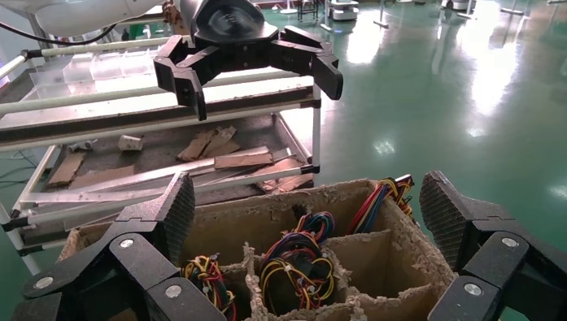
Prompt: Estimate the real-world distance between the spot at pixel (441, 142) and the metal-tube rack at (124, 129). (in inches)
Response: 80 inches.

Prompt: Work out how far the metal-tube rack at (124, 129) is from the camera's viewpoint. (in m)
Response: 1.06 metres.

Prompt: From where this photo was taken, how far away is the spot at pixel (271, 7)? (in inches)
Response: 231 inches.

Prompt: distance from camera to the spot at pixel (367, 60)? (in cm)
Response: 383 centimetres.

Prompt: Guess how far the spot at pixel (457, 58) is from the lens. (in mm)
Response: 3764 millimetres.

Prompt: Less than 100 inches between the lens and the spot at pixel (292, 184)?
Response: Yes.

